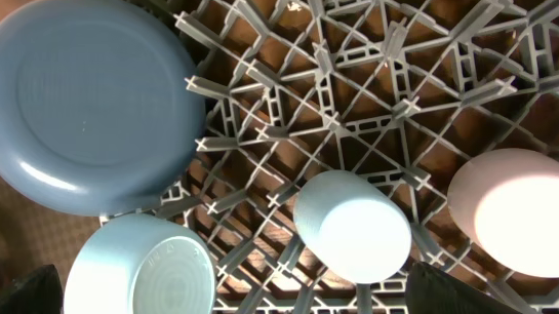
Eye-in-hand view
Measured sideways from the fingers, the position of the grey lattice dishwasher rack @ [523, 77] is 9 inches to the right.
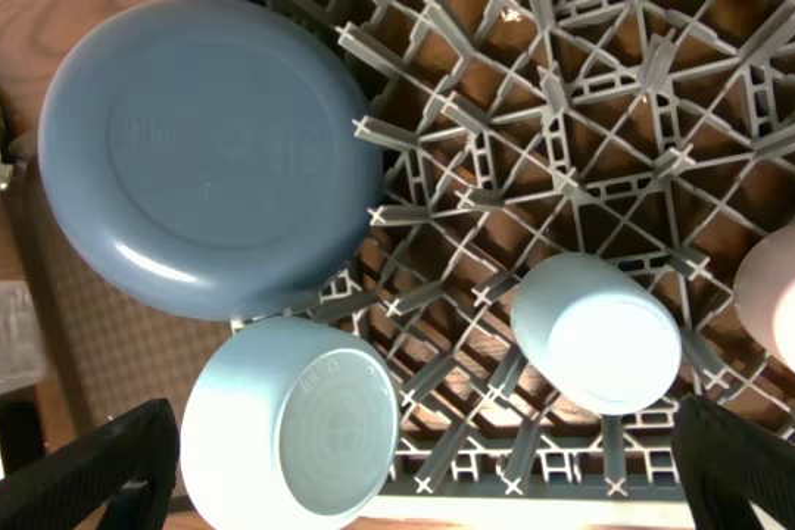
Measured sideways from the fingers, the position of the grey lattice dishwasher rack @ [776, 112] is 8 inches to the right.
